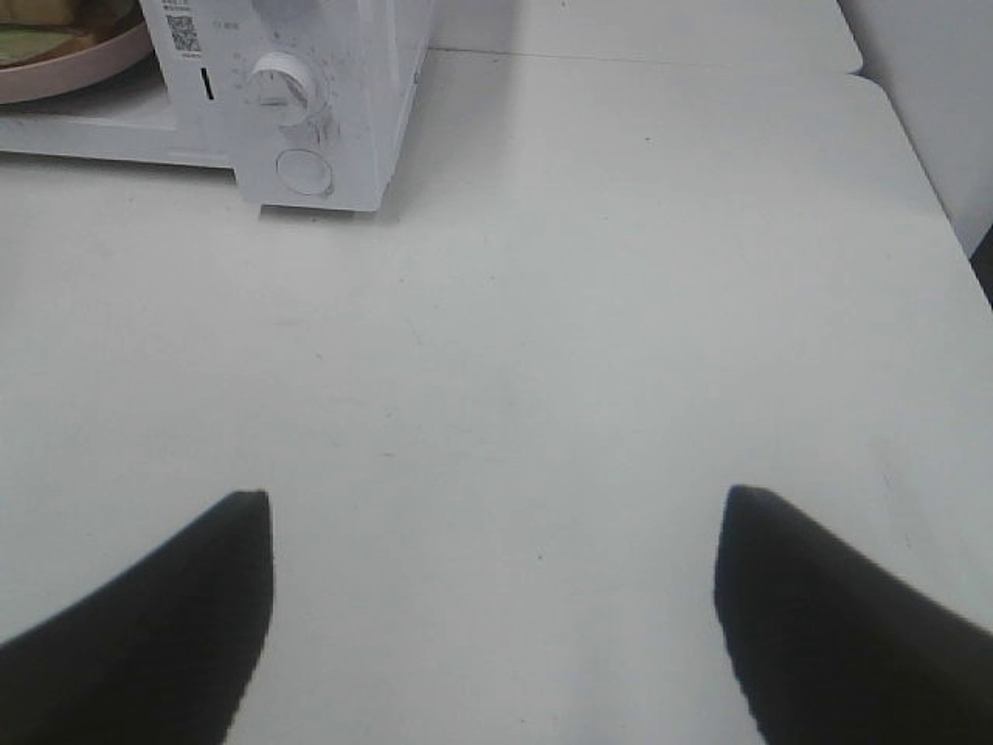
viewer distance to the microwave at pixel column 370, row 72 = 452 millimetres.
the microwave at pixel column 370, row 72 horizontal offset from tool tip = Left by 65 millimetres.
